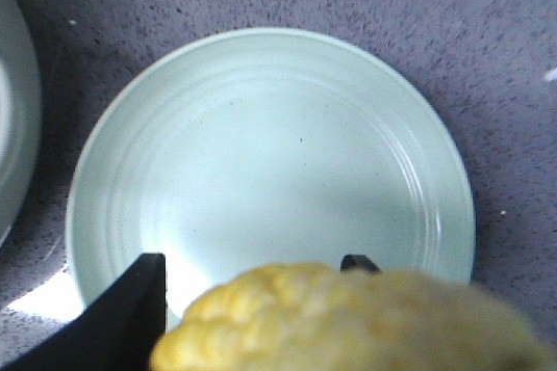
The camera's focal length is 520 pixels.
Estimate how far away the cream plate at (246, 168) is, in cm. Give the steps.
Physical size ≈ 19.0 cm
Edge pixels: (71, 190), (452, 143)
Size in pixels = √((452 − 71)² + (190 − 143)²) = 384 px
Depth = focal length × physical size ÷ size in pixels = 520 × 19.0 ÷ 384 = 25.7 cm
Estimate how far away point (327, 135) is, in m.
0.277
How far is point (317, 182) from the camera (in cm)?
27.7
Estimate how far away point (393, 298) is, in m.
0.094
